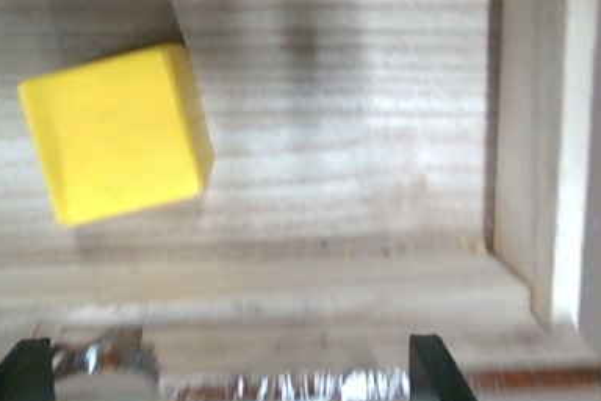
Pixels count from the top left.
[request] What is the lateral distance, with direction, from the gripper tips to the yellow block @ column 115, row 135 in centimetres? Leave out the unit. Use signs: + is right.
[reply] -3.9
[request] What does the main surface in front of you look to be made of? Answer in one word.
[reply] Wood
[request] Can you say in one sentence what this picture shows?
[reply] A yellow block lies inside a light wooden tray or box, with two dark gripper tips at the bottom edge of the view.
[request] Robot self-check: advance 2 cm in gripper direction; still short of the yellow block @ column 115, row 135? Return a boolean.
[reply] true
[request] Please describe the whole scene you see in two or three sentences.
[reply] I'm looking into a pale wooden tray or box with raised sides along the right and bottom. A yellow block sits at the upper left, and the rest of the visible floor is mostly empty. Along the bottom edge are two dark gripper tips and some blurry, shiny, brownish and silvery shapes that I can't identify.
